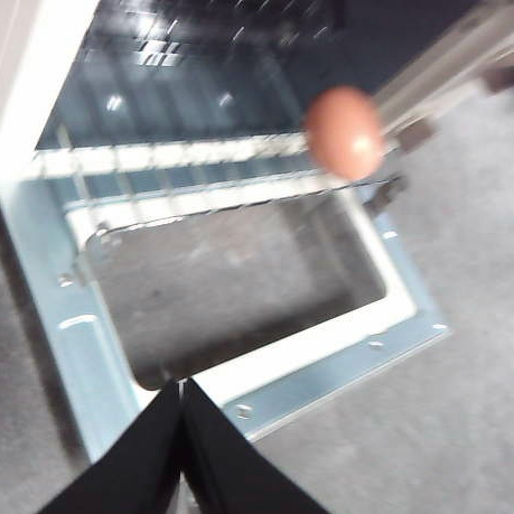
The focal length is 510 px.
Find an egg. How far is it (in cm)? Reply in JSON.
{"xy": [344, 133], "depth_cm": 32.8}
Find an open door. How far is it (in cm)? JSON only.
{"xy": [307, 371], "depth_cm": 30.5}
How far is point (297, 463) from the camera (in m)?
0.33
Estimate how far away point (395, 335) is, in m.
0.36
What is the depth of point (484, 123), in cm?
68.2
